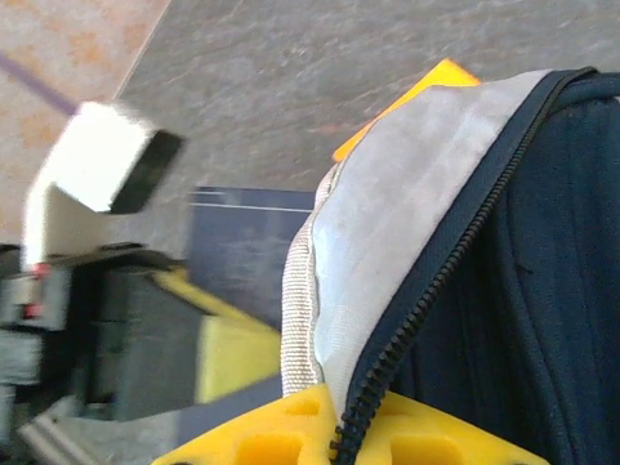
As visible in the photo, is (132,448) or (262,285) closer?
(262,285)

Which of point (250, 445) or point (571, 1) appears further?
point (571, 1)

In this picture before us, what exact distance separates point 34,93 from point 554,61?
69.8cm

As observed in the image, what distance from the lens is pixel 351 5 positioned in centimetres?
57.6

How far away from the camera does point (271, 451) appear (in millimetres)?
73

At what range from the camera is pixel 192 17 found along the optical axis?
2.398ft

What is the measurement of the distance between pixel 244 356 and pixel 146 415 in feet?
0.144

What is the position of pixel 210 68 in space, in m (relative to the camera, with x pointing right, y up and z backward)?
(-0.129, 0.215, -0.664)

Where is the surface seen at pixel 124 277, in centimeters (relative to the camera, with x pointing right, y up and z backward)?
(-7.4, -1.8, -21.0)

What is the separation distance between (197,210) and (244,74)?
0.439 m

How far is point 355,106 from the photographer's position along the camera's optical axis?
20.44 inches

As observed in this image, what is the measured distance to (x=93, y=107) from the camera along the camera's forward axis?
20.7 centimetres

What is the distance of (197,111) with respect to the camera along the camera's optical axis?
0.645 metres

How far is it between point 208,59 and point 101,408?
1.821 feet

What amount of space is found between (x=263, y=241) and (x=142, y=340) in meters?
0.063

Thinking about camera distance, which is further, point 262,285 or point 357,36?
point 357,36

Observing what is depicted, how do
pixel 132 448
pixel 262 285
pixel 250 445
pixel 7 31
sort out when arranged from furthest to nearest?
pixel 7 31
pixel 132 448
pixel 262 285
pixel 250 445

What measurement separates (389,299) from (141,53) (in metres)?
0.788

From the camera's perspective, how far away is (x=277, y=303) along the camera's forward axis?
8.74 inches

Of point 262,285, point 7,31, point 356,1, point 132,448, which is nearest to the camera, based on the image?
point 262,285

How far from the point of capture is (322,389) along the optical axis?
8.6cm

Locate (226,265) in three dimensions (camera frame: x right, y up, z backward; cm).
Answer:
(-3.7, -1.5, -22.7)

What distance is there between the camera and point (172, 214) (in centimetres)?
59.9
